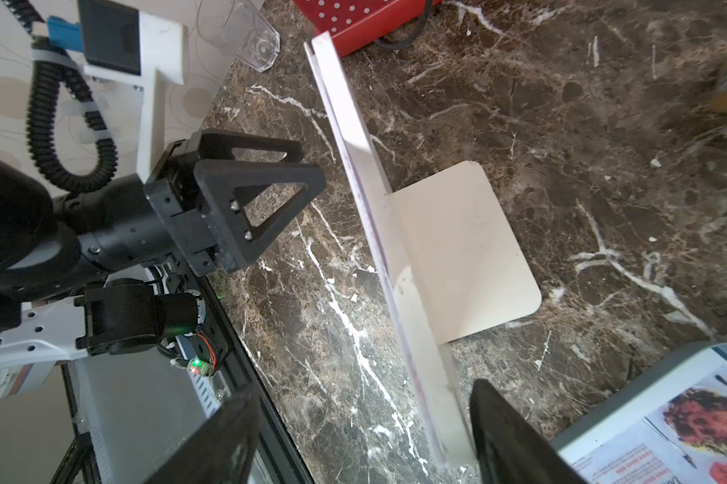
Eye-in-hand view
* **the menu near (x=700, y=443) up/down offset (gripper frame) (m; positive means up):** -0.122
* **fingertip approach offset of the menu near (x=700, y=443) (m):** 0.056
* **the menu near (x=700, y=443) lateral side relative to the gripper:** right
